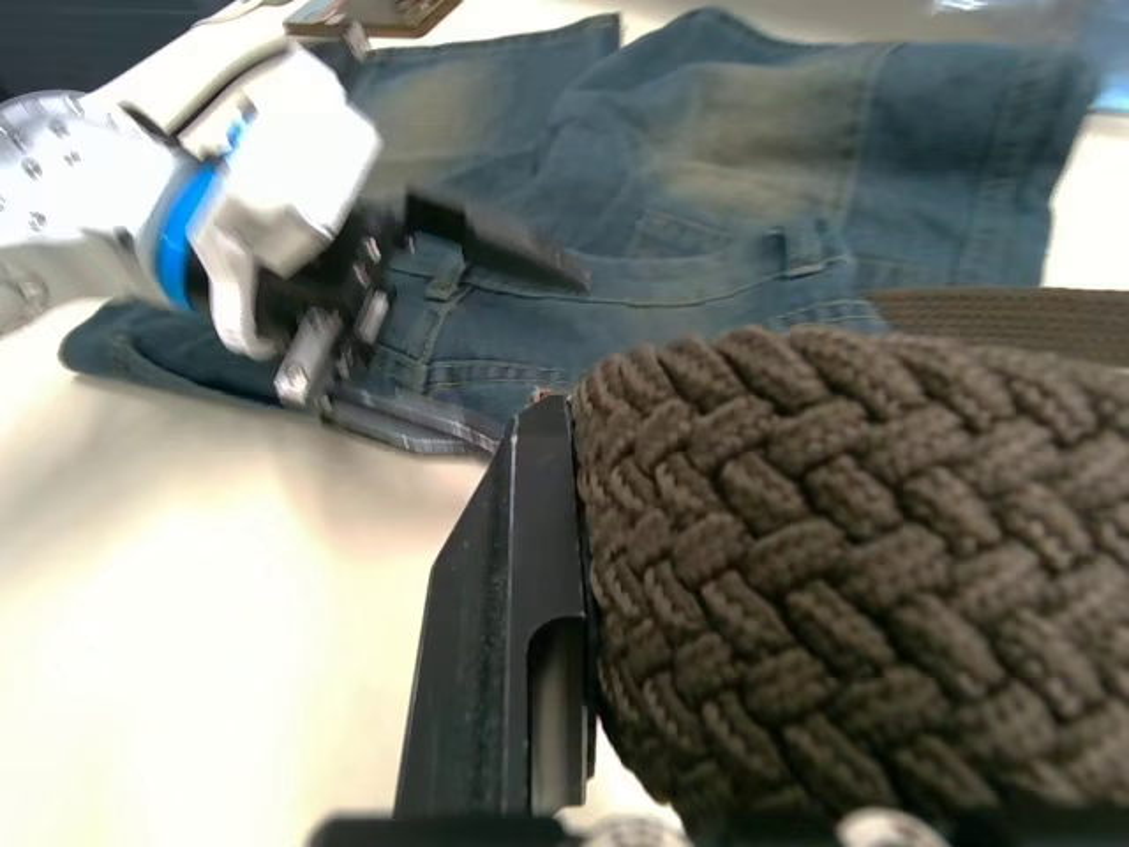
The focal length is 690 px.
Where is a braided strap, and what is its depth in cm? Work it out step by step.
Location: (859, 539)
Edges: (848, 333), (875, 802)
Size in the image = √((875 − 848)² + (802 − 333)²) = 470 px
Real size ≈ 3.9 cm
Distance = focal length × real size / size in the image = 690 × 3.9 / 470 = 5.7 cm
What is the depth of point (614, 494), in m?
0.07
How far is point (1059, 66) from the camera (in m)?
0.30
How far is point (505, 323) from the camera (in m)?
0.31
